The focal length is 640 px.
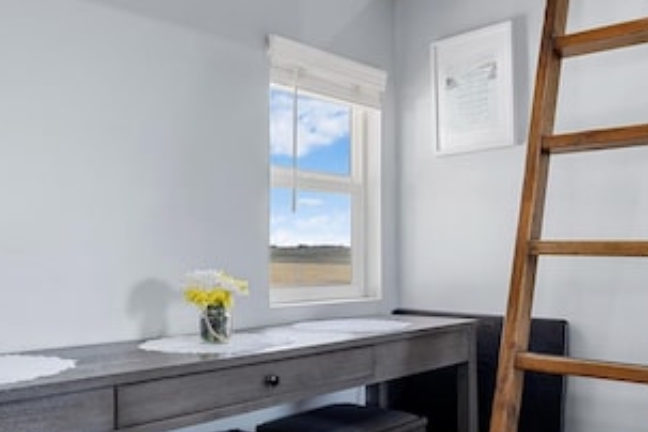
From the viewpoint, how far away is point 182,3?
1991 mm

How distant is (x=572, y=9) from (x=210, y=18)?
123cm

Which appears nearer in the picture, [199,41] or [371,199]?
[199,41]

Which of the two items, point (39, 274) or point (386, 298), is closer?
point (39, 274)

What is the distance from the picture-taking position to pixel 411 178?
270 centimetres

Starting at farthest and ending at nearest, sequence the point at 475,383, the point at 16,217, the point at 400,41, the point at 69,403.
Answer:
the point at 400,41
the point at 475,383
the point at 16,217
the point at 69,403

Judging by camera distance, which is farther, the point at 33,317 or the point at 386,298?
the point at 386,298

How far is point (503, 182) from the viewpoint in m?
2.42

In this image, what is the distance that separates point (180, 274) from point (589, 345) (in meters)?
1.37

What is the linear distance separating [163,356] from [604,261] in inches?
57.9

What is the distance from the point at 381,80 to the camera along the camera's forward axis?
2.65 metres

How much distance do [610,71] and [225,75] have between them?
1.27 meters

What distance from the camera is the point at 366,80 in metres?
2.57

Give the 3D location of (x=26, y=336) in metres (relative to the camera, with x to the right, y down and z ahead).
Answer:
(-0.74, 0.30, 1.59)

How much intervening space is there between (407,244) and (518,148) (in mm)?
608

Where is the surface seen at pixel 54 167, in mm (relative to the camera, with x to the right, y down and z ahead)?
(-694, -119, 1679)

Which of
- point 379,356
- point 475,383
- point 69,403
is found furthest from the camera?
point 475,383

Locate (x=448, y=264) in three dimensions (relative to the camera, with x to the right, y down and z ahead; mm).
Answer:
(499, 198, 2559)

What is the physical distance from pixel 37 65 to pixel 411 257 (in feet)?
5.21

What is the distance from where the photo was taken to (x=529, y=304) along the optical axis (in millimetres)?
1745

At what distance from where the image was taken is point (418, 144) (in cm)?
269

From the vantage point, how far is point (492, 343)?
93.9 inches

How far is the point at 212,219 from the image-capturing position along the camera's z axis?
2.02m
